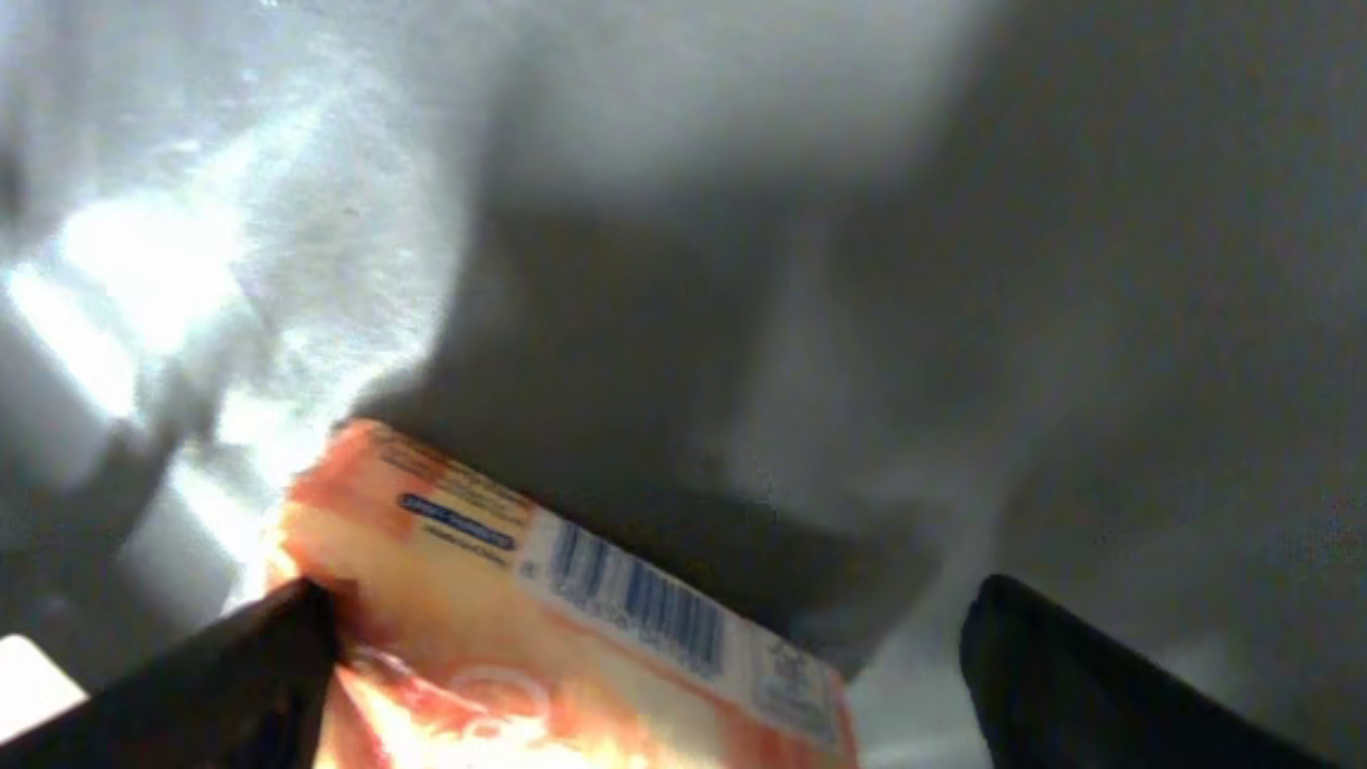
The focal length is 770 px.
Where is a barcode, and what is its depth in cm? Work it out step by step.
Position in the image: (603, 580)
Opposite edges: (553, 553), (721, 647)
Size in pixels = sqrt((721 - 553)^2 + (647 - 553)^2) = 193 px
Real size: about 2.3 cm
Depth = focal length * real size / size in pixels = 770 * 2.3 / 193 = 9.2 cm
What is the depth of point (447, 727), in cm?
8.3
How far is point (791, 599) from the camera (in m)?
0.101
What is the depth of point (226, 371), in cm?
9.6
